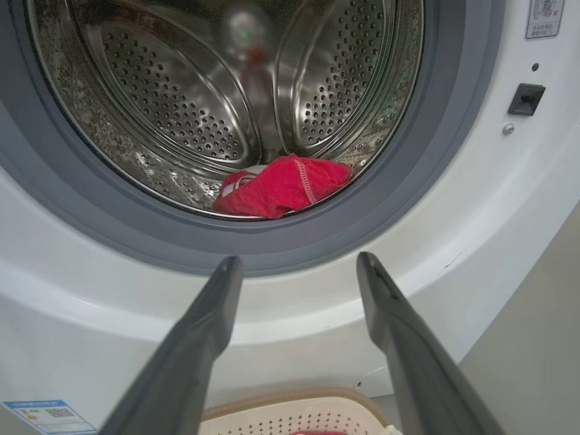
Q1. So which is further, the surface at (35, 171) or the surface at (193, 17)?
A1. The surface at (193, 17)

Q2. So which is further, the surface at (527, 94) or the surface at (233, 209)?
A2. The surface at (233, 209)

Q3. So which is further, the surface at (481, 111) or the surface at (304, 164)?
A3. The surface at (304, 164)

Q4. What distance separates the surface at (258, 411) from the camera in millimetres?
A4. 333 millimeters

Q5. Tell me the distance between the surface at (35, 171) and the surface at (193, 17). Use millimetres.
A5. 340 millimeters

Q6. Next, the distance between the surface at (233, 209) and the surface at (527, 94). Use millimetres.
A6. 270 millimeters

